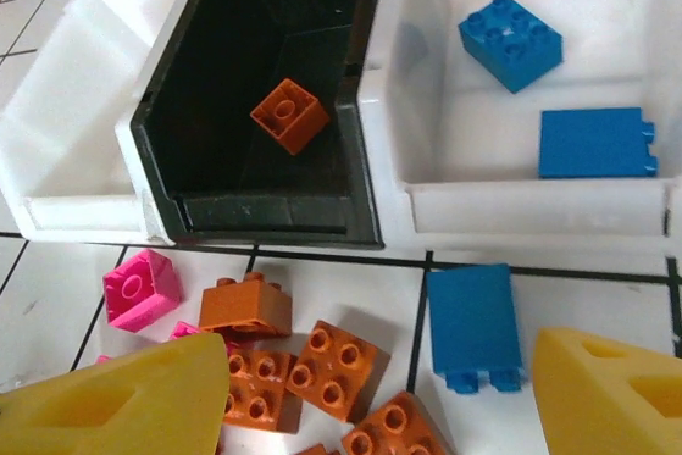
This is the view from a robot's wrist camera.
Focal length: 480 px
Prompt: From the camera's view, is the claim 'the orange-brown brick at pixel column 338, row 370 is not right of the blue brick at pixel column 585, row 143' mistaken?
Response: no

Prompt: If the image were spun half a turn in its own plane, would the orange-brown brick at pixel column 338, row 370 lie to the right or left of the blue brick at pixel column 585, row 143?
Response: right

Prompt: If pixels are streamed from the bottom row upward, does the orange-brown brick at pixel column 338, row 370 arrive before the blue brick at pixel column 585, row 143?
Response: yes

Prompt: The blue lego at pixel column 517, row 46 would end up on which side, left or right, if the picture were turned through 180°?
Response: left

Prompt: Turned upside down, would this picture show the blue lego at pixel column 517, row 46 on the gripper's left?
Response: yes

